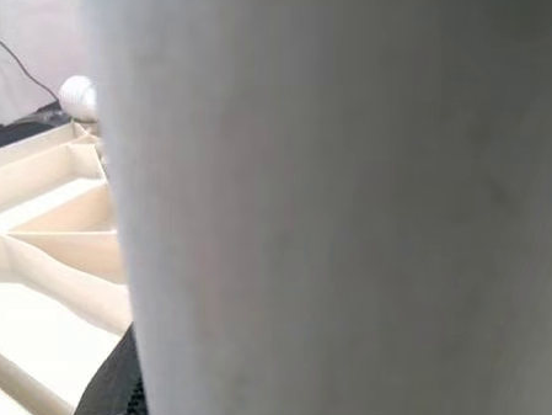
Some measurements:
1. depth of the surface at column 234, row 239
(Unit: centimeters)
4.8
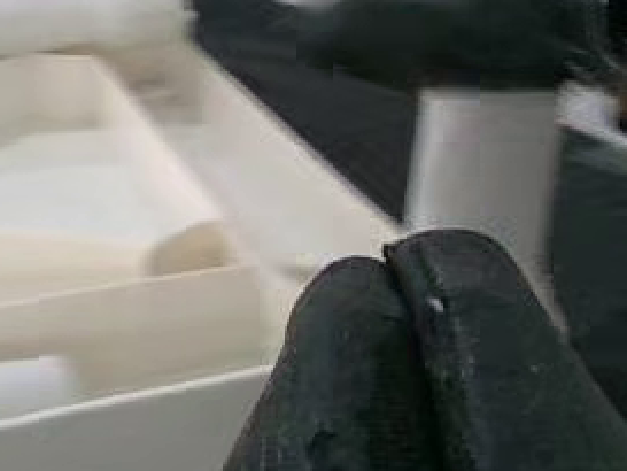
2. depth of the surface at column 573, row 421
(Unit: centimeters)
6.5
